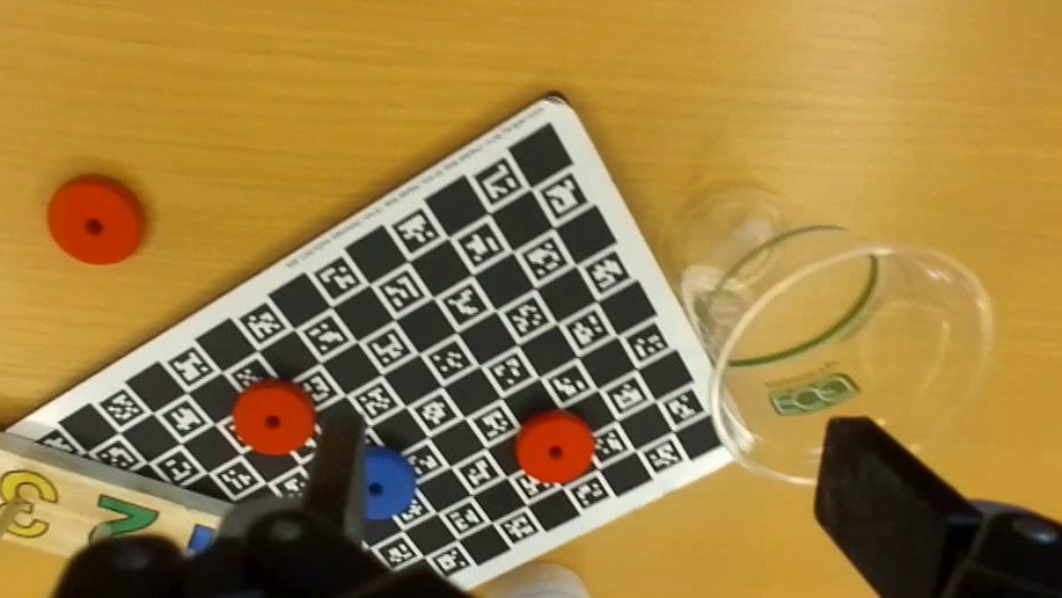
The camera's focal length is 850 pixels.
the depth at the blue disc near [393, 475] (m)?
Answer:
The camera is separated from the blue disc near [393, 475] by 0.399 metres.
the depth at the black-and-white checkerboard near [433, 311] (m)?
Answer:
The camera is separated from the black-and-white checkerboard near [433, 311] by 0.373 metres.
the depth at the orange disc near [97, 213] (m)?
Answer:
The camera is separated from the orange disc near [97, 213] by 0.341 metres.
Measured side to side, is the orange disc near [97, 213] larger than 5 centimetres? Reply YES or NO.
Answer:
NO
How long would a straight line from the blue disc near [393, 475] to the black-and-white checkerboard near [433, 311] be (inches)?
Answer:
The 3D distance between the blue disc near [393, 475] and the black-and-white checkerboard near [433, 311] comes to 3.3 inches.
